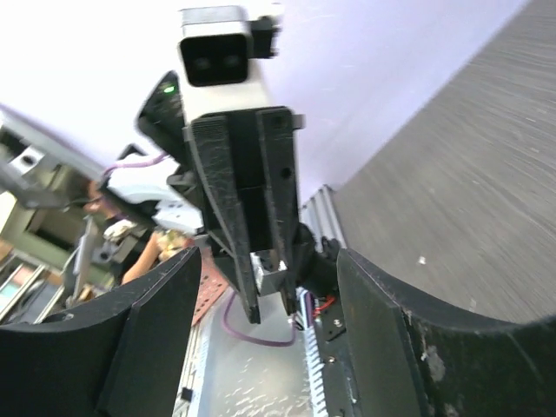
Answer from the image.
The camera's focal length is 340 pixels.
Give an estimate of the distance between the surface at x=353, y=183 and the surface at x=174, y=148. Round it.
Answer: Around 50 cm
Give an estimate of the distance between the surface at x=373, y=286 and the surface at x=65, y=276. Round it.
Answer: Around 81 cm
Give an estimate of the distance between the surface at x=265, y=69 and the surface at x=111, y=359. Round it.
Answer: Around 69 cm
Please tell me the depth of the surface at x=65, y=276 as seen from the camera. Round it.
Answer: Around 73 cm
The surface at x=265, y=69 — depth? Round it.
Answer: Around 68 cm
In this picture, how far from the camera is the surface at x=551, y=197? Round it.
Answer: Around 36 cm
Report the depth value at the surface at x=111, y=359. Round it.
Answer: Around 7 cm
